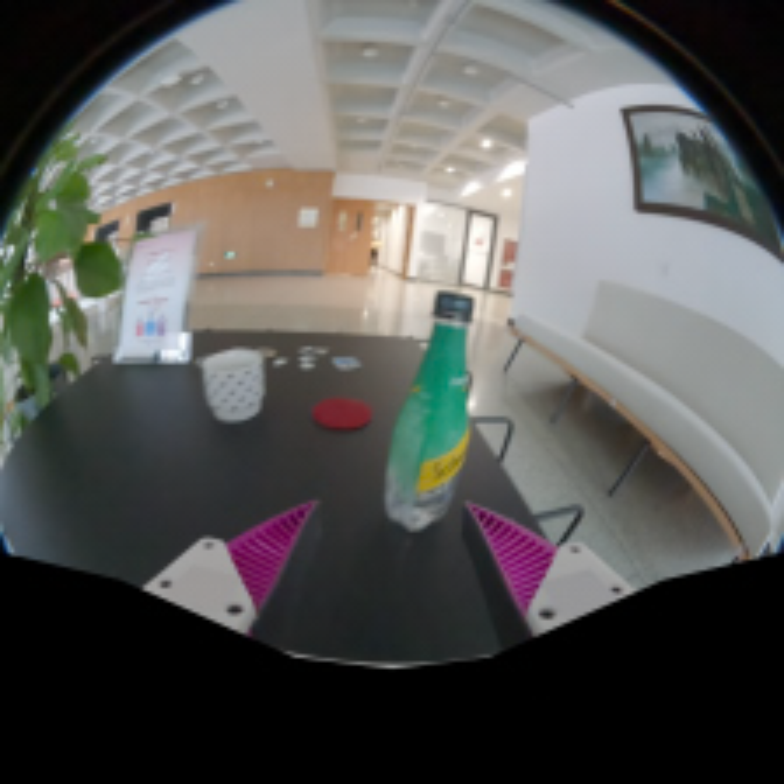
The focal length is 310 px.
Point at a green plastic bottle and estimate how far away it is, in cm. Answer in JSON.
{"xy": [432, 421], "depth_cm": 22.6}
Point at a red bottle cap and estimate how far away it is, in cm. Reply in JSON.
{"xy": [344, 414], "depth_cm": 45.7}
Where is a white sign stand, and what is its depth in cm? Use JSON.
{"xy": [155, 302], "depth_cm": 52.5}
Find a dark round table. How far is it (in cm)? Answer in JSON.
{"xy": [211, 491], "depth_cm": 27.1}
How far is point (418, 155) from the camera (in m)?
4.92
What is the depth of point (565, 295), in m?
2.37
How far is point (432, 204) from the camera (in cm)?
599.3
